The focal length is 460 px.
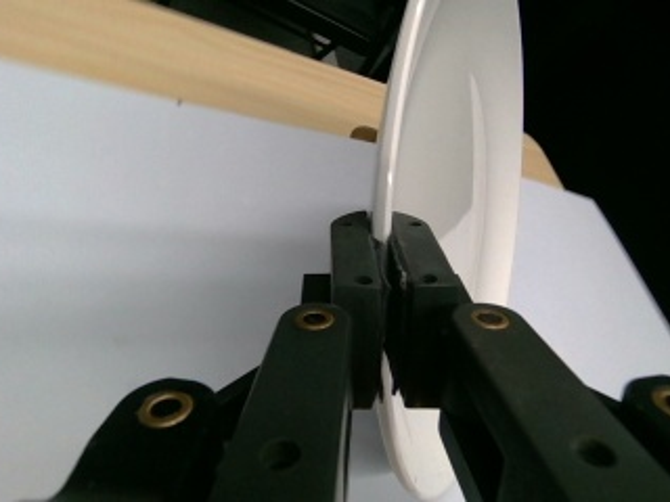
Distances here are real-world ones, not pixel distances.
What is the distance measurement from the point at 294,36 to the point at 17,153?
1.364 metres

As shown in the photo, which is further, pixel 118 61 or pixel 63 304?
pixel 118 61

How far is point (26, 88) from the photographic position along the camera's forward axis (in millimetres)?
189

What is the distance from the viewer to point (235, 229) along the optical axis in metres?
0.205

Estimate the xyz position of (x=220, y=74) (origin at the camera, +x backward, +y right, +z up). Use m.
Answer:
(-0.285, -0.071, 0.110)

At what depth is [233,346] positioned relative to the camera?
0.177 meters

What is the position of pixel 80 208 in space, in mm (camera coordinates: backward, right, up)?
(-174, -97, 16)

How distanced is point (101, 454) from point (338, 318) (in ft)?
0.123

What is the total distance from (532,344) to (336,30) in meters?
0.911

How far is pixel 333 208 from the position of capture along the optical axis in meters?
0.244

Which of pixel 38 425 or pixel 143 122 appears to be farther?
pixel 143 122

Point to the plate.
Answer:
(457, 157)

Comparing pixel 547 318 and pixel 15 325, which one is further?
pixel 547 318

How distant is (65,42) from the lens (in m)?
0.236

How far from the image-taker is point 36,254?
6.23 inches

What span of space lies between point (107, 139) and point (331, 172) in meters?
0.113

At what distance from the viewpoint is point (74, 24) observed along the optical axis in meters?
0.246

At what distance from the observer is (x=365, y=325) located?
8.4 centimetres
